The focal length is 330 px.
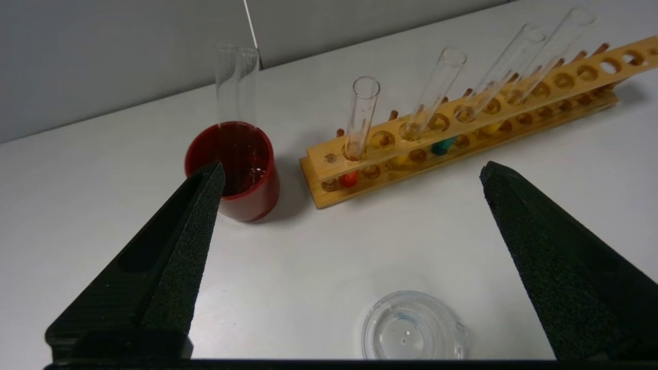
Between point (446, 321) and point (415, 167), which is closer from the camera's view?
point (446, 321)

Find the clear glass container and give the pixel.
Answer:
(410,328)

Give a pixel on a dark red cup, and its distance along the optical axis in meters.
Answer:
(241, 174), 0.361 meters

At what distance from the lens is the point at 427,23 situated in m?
0.50

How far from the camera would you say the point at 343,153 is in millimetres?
309

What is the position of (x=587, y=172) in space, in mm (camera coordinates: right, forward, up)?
(319, 400, 12)

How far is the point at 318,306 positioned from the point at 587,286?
0.970ft

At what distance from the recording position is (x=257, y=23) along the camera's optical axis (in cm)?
39.9

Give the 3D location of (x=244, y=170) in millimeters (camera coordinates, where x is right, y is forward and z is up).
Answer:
(-88, 359, 13)

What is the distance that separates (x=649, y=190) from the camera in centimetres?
39.0

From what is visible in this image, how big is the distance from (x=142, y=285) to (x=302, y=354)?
292mm

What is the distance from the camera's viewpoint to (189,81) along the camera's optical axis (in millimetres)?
442

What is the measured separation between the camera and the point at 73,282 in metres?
0.35

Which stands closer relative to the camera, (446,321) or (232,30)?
(446,321)

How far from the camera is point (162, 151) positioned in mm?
413

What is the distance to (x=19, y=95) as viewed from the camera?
1.224 feet

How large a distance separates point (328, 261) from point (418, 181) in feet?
0.47

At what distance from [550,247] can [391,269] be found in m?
0.28

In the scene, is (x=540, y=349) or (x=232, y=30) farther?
(x=232, y=30)
